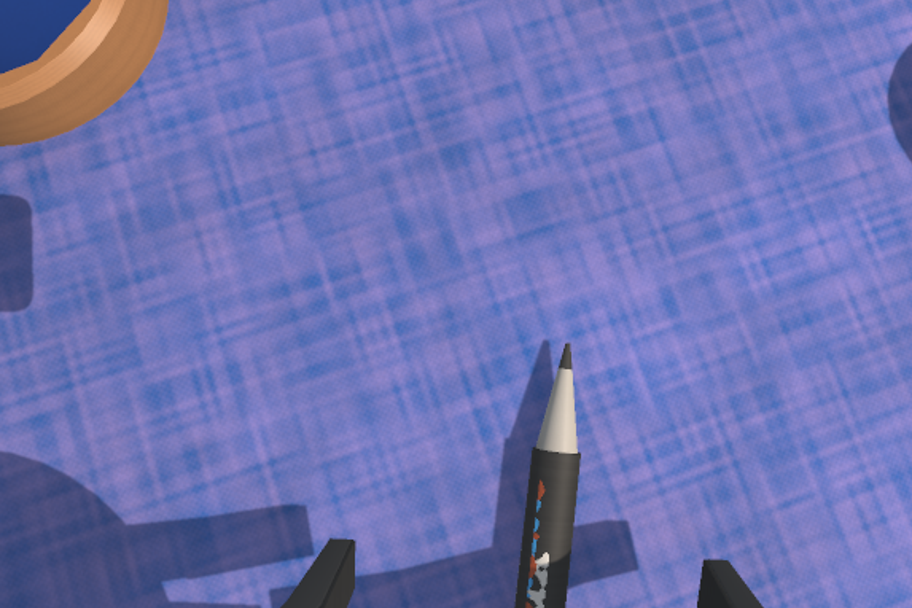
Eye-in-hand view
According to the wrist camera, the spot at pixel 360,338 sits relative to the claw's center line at 48 mm up.
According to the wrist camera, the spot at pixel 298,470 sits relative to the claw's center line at 15 mm up.
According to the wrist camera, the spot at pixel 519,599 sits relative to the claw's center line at 12 mm down.
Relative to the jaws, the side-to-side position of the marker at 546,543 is 5 mm to the right.
